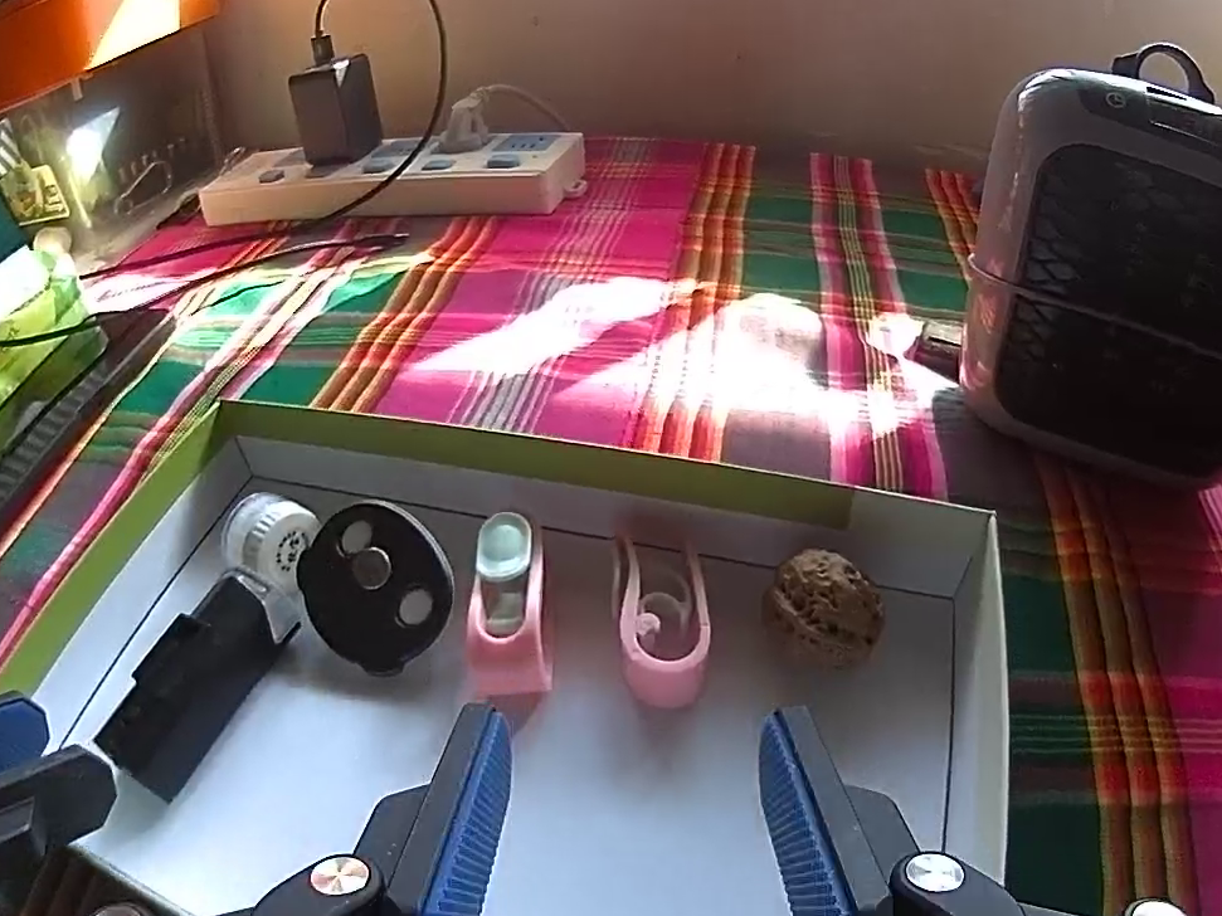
Please say whether the brown wrinkled nut is too wide for gripper fingers that open to 5 centimeters. (yes/no)
No.
Would the pink clip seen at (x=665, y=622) turn out narrow enough for fingers spreading to 1.1 centimeters? (yes/no)
No.
Versus the small heater, is the pink clip further right or further left in the image?
Left.
